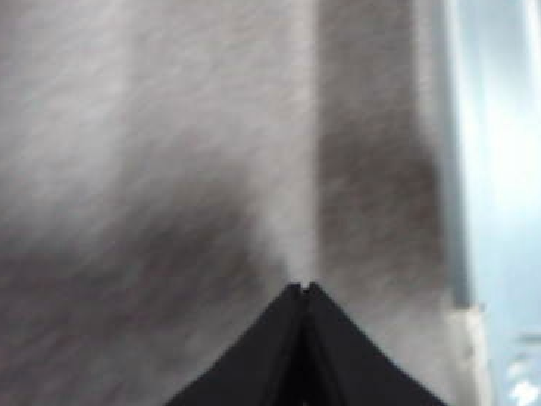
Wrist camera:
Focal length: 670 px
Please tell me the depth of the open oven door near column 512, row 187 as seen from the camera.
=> 13.0 centimetres
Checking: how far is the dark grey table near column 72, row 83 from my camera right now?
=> 14.3 centimetres
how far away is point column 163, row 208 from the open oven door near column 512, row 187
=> 7.4 centimetres
